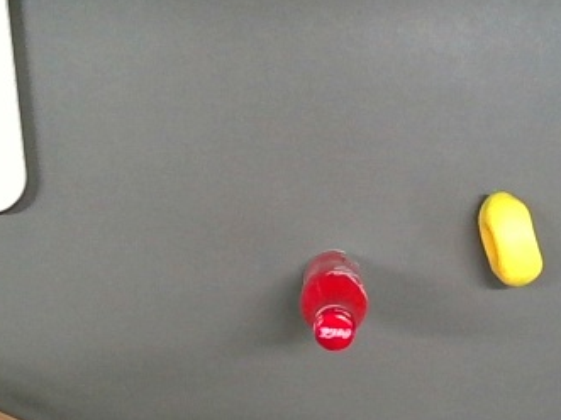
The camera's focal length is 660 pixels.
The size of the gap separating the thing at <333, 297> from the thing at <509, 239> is 0.117 meters.
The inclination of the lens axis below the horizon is 84 deg.
